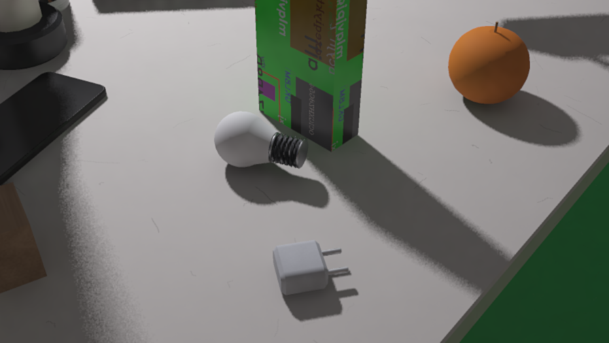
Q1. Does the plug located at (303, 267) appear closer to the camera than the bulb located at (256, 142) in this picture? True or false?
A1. true

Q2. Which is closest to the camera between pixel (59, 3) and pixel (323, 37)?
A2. pixel (323, 37)

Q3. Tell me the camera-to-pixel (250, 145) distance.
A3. 57.4 centimetres

